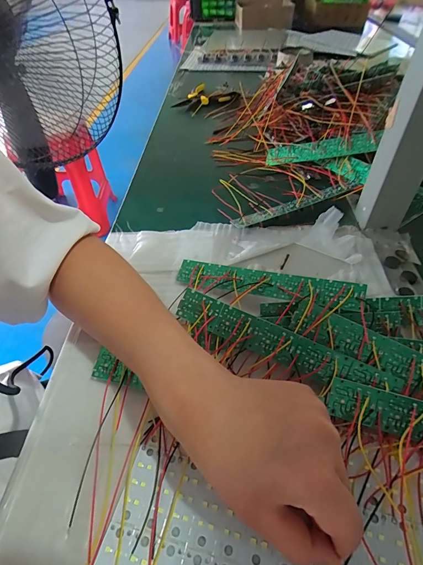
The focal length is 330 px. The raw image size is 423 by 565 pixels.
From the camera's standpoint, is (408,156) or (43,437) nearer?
(43,437)

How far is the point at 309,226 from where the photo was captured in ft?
1.272

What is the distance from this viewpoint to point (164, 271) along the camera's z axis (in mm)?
354

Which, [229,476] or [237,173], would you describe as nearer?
[229,476]

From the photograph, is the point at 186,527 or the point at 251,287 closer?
the point at 186,527

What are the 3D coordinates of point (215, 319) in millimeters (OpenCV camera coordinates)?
(3, 30, 271)

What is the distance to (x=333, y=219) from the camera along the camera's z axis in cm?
36.8

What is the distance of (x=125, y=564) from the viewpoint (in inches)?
7.38

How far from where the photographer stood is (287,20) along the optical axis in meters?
1.214

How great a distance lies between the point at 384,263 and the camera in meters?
0.350

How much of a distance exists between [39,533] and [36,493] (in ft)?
0.075

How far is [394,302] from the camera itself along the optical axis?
291 millimetres

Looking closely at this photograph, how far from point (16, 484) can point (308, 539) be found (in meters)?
0.185

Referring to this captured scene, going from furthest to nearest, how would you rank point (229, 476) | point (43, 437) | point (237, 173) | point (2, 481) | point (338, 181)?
point (237, 173) → point (338, 181) → point (2, 481) → point (43, 437) → point (229, 476)

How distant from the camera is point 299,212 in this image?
1.339ft

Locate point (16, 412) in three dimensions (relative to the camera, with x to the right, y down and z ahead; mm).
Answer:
(-198, 132, 337)

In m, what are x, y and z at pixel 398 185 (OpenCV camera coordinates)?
(0.204, -0.106, 0.361)

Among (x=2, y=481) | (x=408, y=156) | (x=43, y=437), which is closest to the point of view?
(x=43, y=437)

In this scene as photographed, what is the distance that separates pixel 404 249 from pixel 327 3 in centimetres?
141.4

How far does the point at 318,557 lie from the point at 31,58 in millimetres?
704

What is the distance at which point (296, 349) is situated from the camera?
0.253 meters

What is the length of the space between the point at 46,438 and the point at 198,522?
122mm

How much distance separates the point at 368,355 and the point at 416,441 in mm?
61
